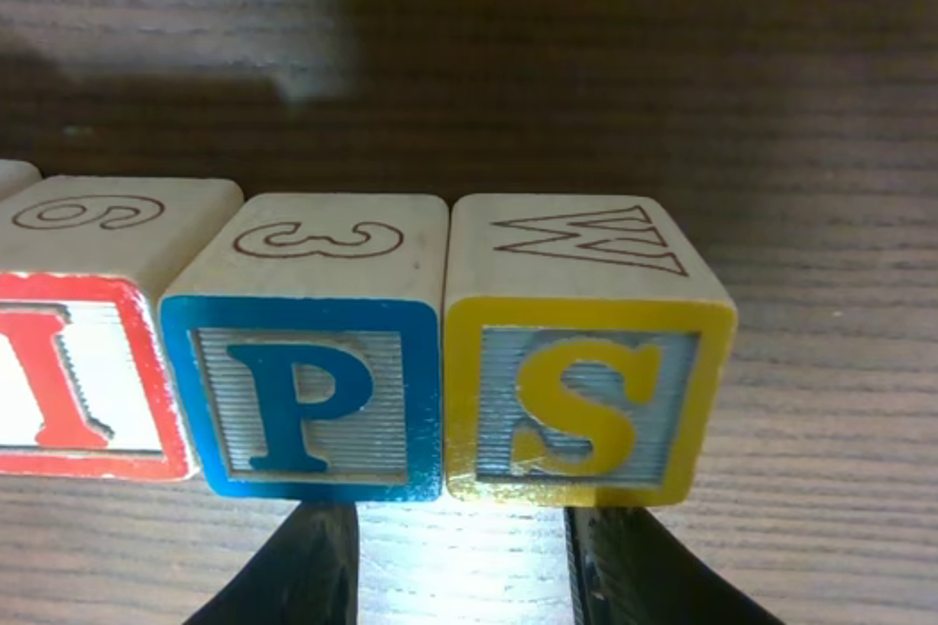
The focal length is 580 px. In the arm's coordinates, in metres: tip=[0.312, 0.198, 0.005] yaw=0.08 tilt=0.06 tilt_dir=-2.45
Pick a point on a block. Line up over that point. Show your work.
Block: at (591, 314)
Spot straight below the gripper: (449, 449)
Error right in the picture ≈ 0.016 m
Error up in the picture ≈ 0.046 m
Picture right, in the arm's axes = (cos(yaw), sin(yaw)) = (cos(0.08), sin(0.08)) = (0.997, 0.080)
Picture up, in the arm's axes = (-sin(yaw), cos(yaw)) = (-0.080, 0.997)
Move = error right * picture right + error up * picture up = 0.016 * (0.997, 0.080) + 0.046 * (-0.080, 0.997) = (0.012, 0.047) m
New position = tip + move = (0.312, 0.198) + (0.012, 0.047) = (0.324, 0.245) m
Length of the move = sqrt(0.012^2 + 0.047^2) = 0.049 m
Lined up to begin with (within 0.02 m)? 0.049 >= 0.02, so no
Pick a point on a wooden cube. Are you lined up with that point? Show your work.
Wooden cube: at (24, 292)
Spot straight below the gripper: (449, 449)
Error right in the picture ≈ -0.043 m
Error up in the picture ≈ 0.047 m
Picture right, in the arm's axes = (cos(yaw), sin(yaw)) = (cos(0.08), sin(0.08)) = (0.997, 0.080)
Picture up, in the arm's axes = (-sin(yaw), cos(yaw)) = (-0.080, 0.997)
Move = error right * picture right + error up * picture up = -0.043 * (0.997, 0.080) + 0.047 * (-0.080, 0.997) = (-0.047, 0.043) m
New position = tip + move = (0.312, 0.198) + (-0.047, 0.043) = (0.265, 0.241) m
Length of the move = sqrt((-0.047)^2 + 0.043^2) = 0.064 m
Lined up (within 0.02 m)? 0.064 >= 0.02, so no
